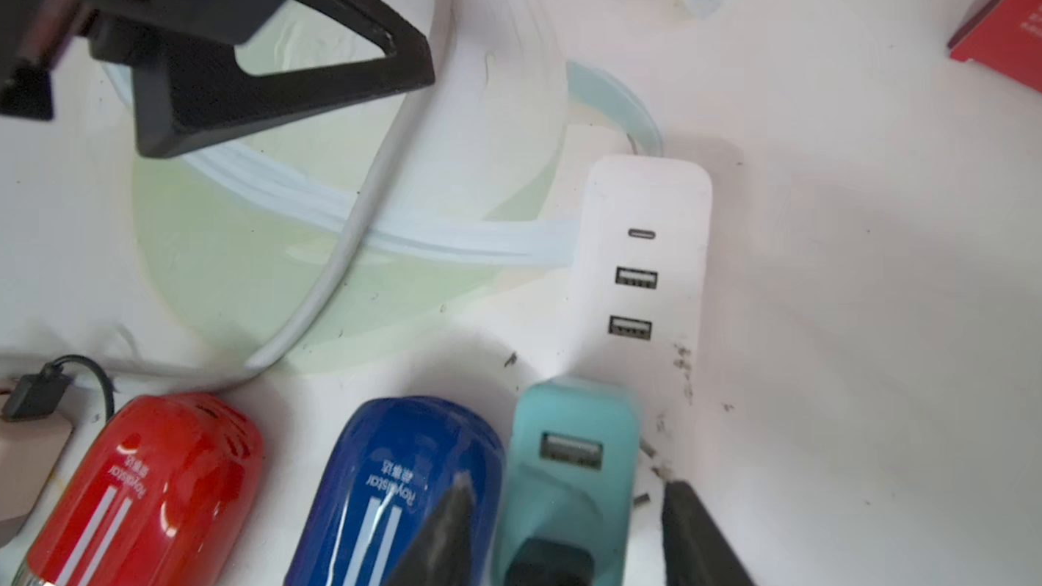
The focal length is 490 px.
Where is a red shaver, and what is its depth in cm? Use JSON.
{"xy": [126, 556], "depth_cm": 14.7}
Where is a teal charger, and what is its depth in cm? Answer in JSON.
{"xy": [572, 457], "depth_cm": 10.1}
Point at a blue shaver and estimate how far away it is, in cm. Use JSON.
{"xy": [410, 443], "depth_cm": 14.6}
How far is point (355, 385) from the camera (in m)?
0.18
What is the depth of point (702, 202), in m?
0.16
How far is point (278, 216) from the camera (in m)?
0.20
